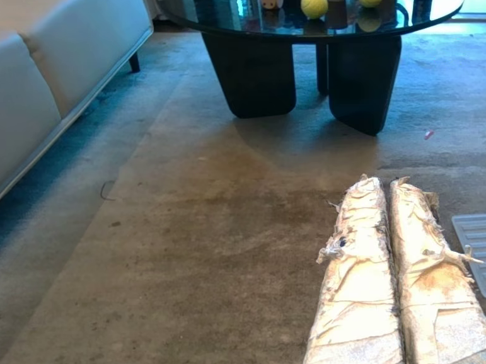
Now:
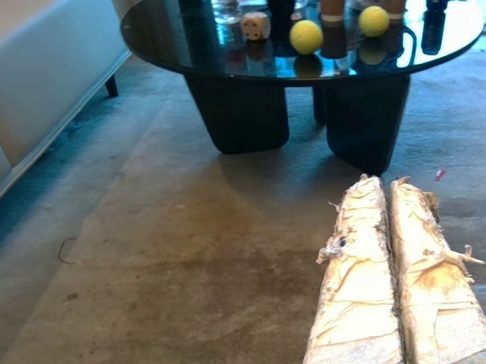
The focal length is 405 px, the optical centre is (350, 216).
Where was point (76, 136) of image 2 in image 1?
[106, 104]
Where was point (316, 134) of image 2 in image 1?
[320, 103]
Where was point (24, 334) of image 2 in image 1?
[78, 250]
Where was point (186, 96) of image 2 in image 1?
[202, 71]
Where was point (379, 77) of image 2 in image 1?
[376, 36]
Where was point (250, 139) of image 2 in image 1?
[262, 104]
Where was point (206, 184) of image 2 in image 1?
[224, 141]
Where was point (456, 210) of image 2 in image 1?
[441, 162]
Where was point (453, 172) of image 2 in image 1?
[440, 133]
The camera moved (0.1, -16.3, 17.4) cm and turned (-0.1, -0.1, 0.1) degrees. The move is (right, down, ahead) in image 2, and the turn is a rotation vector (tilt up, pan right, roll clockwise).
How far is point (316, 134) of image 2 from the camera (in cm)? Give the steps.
Match in image 1: (320, 103)
Lens distortion: small
Corrected for the turn = (320, 103) rotated by (0.1, 0.1, -0.1) degrees = (320, 102)
Shift in y = 102 - 134 = -32 px
Pixels from centre = 102 - 216 = -114 px
Depth = (focal length · move down - pixels from centre · move ahead) / shift = (405 · (-16.3) - (-114) · 17.4) / (-32) = (-6601.5 - (-1983.6)) / (-32) = -4617.9 / (-32) = 144.3 cm
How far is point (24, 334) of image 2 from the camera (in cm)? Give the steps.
Match in image 1: (78, 250)
Lens distortion: small
Corrected for the turn = (78, 250) rotated by (0.1, 0.1, -0.1) degrees = (79, 250)
Shift in y = 250 - 334 = -84 px
Pixels from centre = 250 - 216 = 34 px
Depth = (focal length · move down - pixels from centre · move ahead) / shift = (405 · (-16.3) - 34 · 17.4) / (-84) = (-6601.5 - 591.6) / (-84) = -7193.1 / (-84) = 85.6 cm
